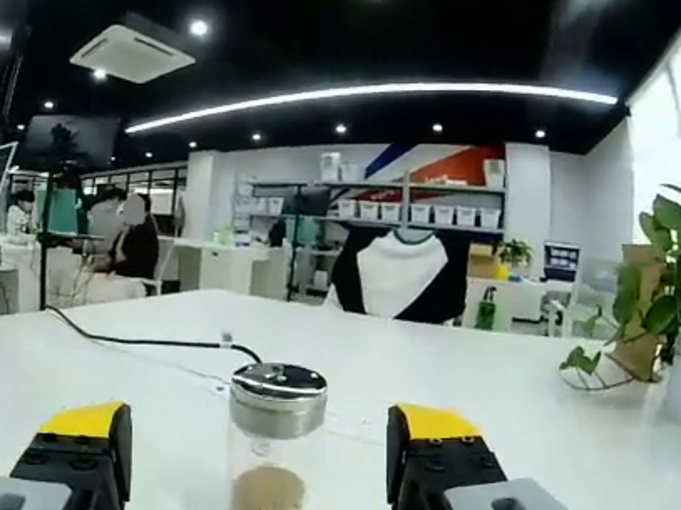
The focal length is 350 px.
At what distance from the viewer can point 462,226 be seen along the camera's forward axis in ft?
15.096

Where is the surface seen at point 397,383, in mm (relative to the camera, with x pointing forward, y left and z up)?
(499, -91, -189)

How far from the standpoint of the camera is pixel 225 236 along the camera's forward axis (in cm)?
408.7

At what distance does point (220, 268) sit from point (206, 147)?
11.836 feet

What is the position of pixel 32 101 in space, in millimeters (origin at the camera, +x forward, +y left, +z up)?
(3208, 4193, 2260)

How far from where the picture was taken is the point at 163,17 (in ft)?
8.066

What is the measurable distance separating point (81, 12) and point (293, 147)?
4076 mm

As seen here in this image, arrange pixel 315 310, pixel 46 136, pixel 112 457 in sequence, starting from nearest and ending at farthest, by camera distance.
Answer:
pixel 112 457, pixel 315 310, pixel 46 136

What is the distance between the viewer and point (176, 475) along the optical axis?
0.226m

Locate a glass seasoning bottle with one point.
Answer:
[271,455]

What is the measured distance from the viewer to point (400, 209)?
498.6 cm

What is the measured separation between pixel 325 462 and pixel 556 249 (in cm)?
302.0

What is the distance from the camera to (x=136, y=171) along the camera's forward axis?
5.113 meters

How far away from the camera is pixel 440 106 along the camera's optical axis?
4.542m

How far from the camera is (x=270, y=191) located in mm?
5768

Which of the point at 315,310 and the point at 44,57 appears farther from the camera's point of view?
the point at 44,57

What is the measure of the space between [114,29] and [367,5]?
2164mm

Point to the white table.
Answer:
[564, 433]

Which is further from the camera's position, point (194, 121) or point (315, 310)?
point (194, 121)
